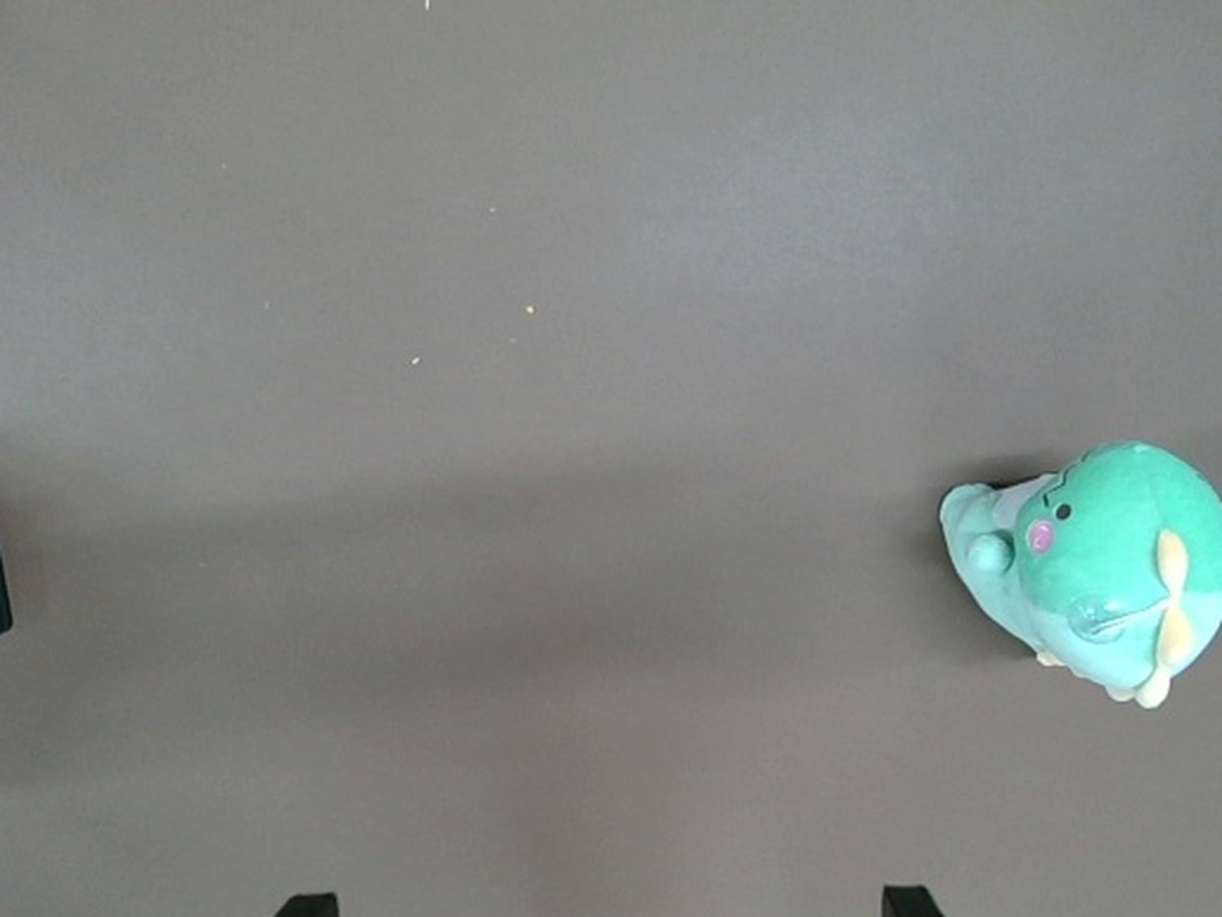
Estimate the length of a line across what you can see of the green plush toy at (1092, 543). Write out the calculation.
True span: about 12.8 cm
Endpoints: (1021, 483), (1209, 642)
Span in pixels = sqrt((1209 - 1021)^2 + (642 - 483)^2) = 246 px
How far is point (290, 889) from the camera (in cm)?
68.4
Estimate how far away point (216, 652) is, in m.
0.64
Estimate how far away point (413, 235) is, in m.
0.56
